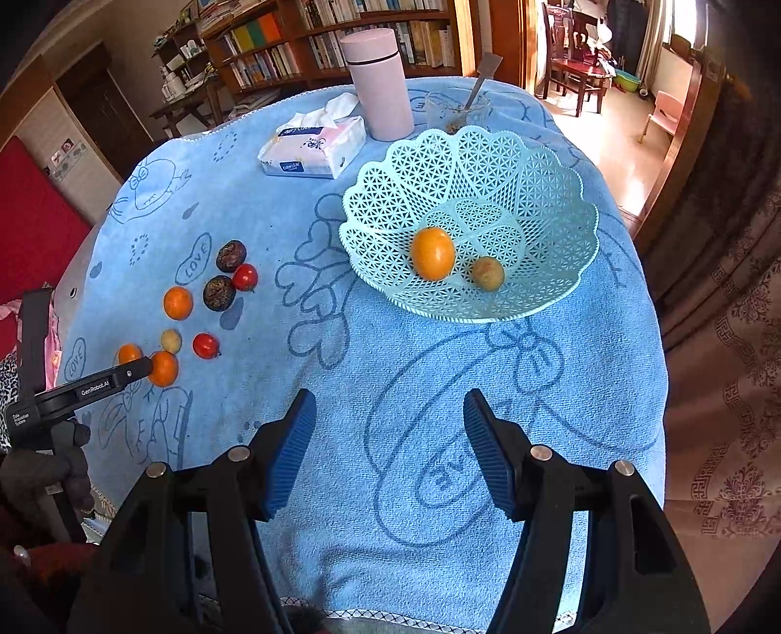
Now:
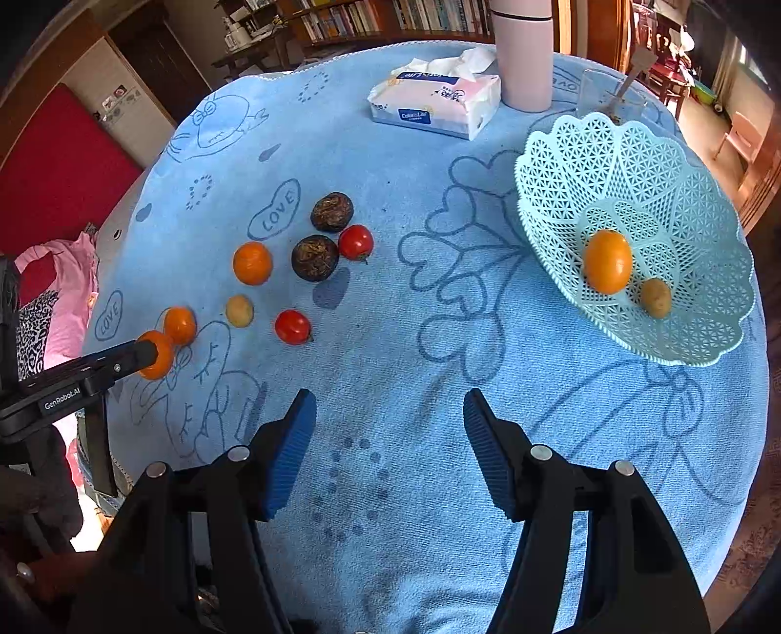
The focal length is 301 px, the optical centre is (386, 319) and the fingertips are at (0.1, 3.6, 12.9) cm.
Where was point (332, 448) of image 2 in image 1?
[237, 432]
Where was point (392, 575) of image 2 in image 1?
[290, 533]
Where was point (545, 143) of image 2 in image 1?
[379, 170]
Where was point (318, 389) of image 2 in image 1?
[225, 389]
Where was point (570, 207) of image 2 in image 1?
[410, 216]
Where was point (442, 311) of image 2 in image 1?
[304, 318]
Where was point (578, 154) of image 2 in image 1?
[416, 170]
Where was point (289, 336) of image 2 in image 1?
[205, 354]
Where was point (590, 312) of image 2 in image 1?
[400, 298]
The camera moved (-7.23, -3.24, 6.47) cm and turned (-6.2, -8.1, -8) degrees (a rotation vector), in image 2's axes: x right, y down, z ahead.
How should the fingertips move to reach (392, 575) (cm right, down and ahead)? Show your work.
Match in image 1: (290, 533)
Lens distortion: too large to triangulate
Depth ≈ 14.6 cm
Right of the camera ≈ 0.4 cm
Down from the camera ≈ 17.0 cm
Offset = (right, down, depth) − fingertips = (0.4, 17.0, 14.6) − (0.1, 3.6, 12.9) = (0.3, 13.4, 1.7) cm
Between the fingers? no
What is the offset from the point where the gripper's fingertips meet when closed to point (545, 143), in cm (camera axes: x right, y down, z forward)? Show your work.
Match in image 1: (379, 170)
Lens distortion: too large to triangulate
Depth ≈ 17.9 cm
Right of the camera ≈ 12.3 cm
Down from the camera ≈ -13.6 cm
Offset = (right, down, depth) − fingertips = (12.3, -13.6, 17.9) − (0.1, 3.6, 12.9) = (12.2, -17.2, 5.0) cm
Between the fingers? no
